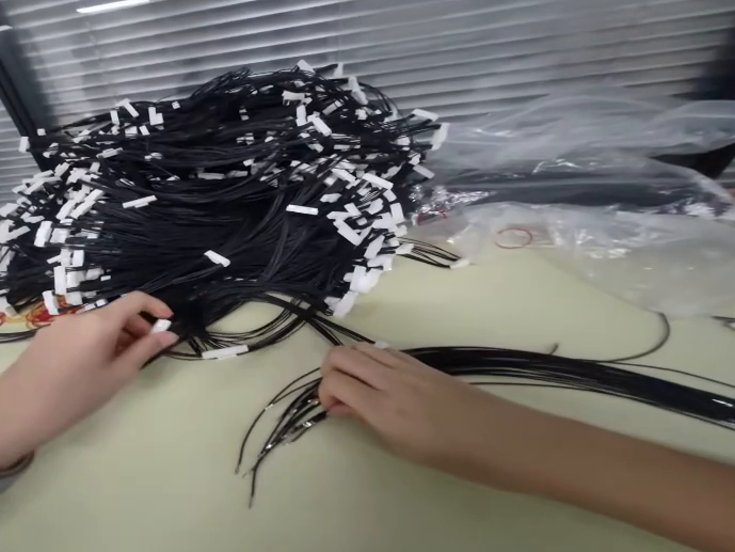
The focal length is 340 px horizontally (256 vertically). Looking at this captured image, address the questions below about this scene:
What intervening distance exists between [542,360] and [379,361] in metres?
0.140

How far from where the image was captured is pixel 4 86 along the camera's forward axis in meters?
0.338

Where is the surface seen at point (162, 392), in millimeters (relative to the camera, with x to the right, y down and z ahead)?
(-153, 123, 230)

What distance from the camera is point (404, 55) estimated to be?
545 mm

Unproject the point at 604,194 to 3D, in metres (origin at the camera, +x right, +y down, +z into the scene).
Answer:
(0.263, -0.133, 0.545)

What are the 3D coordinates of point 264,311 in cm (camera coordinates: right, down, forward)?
(-10.0, 4.8, 32.9)

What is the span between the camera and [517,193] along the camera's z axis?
51.3 centimetres

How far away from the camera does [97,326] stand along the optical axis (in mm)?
150

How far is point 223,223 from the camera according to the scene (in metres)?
0.329

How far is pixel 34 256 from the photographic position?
11.60 inches

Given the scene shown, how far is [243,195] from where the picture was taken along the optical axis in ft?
1.100

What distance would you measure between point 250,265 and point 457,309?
204 millimetres

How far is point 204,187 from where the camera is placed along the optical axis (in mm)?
340

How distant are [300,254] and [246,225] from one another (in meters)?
0.072

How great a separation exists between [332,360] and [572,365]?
181 millimetres

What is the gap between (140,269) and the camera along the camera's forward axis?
27.2 centimetres

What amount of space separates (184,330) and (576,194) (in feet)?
1.691
